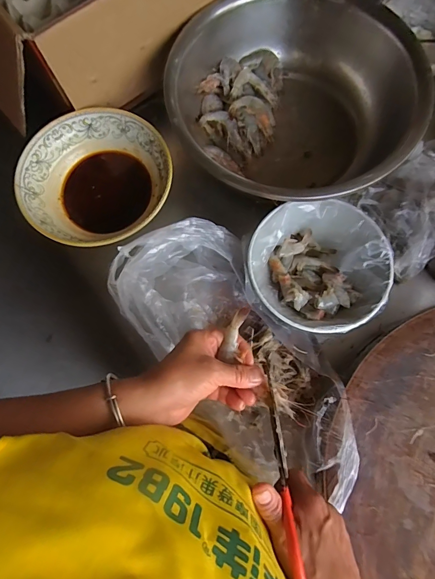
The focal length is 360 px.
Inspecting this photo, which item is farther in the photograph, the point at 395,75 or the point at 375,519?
the point at 395,75

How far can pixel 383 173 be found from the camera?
0.467m

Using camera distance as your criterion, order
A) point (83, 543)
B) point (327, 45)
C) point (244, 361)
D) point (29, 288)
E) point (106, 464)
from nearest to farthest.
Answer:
point (83, 543) → point (106, 464) → point (244, 361) → point (327, 45) → point (29, 288)

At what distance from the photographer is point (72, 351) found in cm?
129.7

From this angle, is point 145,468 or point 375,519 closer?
point 145,468

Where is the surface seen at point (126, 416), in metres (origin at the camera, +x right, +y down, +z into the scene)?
(-0.077, 0.107, 0.299)

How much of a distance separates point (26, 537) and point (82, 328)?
119.0cm

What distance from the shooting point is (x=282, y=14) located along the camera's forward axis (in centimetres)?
56.2

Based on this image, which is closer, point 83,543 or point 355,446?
point 83,543

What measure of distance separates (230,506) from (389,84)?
57.8 centimetres

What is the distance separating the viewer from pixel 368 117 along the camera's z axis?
1.847 feet

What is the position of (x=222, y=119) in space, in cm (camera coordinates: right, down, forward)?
(0.8, -28.7, 60.1)

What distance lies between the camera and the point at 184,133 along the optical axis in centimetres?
49.2

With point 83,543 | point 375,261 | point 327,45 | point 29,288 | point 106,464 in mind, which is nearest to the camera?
point 83,543

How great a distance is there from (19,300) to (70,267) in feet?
0.776

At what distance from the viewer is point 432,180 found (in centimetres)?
51.2

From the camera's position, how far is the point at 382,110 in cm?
53.5

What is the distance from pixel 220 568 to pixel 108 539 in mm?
71

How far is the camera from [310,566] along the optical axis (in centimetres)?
28.9

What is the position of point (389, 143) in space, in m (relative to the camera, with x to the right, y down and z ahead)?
(0.250, -0.212, 0.518)

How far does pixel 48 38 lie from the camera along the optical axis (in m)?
0.455

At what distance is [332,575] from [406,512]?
6.48 inches

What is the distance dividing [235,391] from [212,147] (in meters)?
0.421
